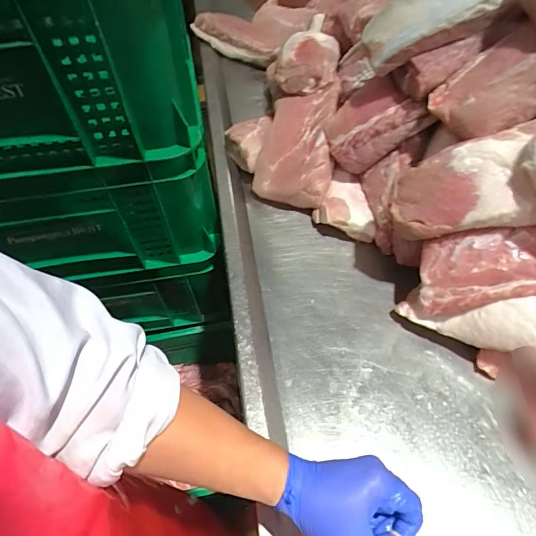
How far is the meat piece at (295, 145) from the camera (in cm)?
75.4
